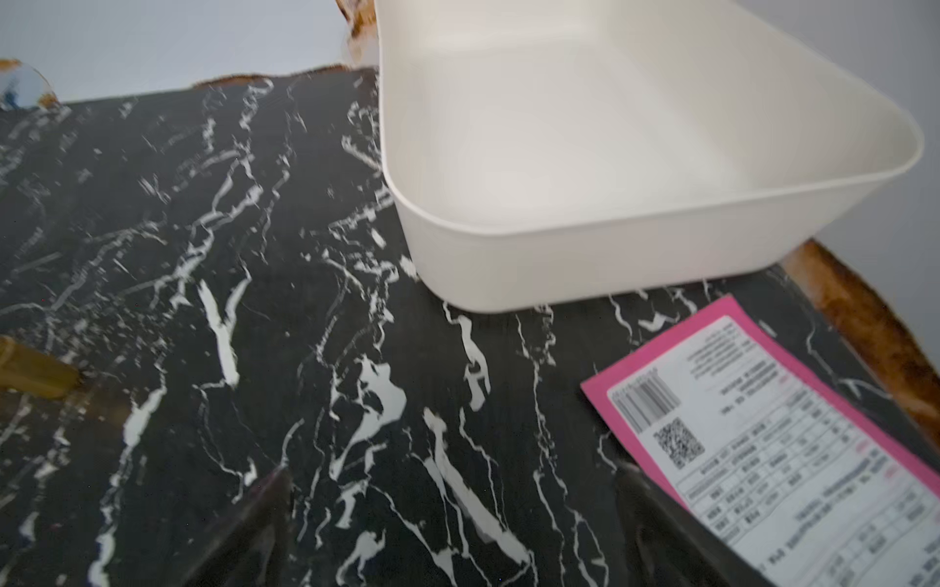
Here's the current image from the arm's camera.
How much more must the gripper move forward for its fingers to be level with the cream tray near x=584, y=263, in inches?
3.4 inches.
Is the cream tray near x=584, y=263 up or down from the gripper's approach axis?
Up.
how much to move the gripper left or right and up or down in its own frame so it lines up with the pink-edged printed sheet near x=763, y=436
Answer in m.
Right 0.148 meters, down 0.040 meters.
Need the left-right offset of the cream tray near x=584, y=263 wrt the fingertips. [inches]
Right 2.4 inches.
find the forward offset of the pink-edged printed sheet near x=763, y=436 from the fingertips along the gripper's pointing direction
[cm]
5.3 centimeters.
